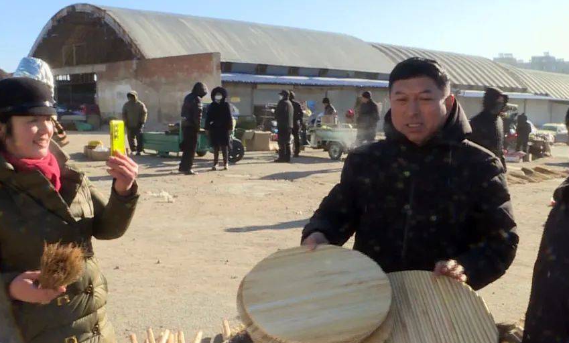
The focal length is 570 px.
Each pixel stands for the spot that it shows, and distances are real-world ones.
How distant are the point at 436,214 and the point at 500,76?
49616 millimetres

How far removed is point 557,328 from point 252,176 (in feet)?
36.7

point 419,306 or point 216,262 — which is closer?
point 419,306

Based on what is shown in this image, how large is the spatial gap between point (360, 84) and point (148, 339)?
102ft

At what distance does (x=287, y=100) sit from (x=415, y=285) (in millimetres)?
13772

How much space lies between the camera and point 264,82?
99.1ft

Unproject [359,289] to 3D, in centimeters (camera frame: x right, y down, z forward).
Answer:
(26, 40, 193)

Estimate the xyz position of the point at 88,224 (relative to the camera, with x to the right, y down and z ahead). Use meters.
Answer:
(-0.77, 0.21, 2.28)

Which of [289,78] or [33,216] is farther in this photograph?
[289,78]

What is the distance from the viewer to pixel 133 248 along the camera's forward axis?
6.69 metres

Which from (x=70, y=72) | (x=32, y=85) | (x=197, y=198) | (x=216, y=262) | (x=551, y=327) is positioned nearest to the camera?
(x=551, y=327)

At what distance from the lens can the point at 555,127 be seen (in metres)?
35.6

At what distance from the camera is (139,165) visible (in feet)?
47.8

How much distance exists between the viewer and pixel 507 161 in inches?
695

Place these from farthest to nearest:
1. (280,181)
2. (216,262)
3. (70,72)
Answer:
(70,72)
(280,181)
(216,262)

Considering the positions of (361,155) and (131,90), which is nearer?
(361,155)

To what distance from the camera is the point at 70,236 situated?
217 centimetres

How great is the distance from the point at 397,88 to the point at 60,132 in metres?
1.38

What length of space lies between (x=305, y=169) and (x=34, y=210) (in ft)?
40.5

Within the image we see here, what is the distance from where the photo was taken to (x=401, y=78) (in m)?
2.21

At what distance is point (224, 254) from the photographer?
6.50 metres

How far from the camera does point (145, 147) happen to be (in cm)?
1677

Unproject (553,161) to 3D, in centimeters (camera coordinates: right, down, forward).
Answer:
(908, -35, 1864)
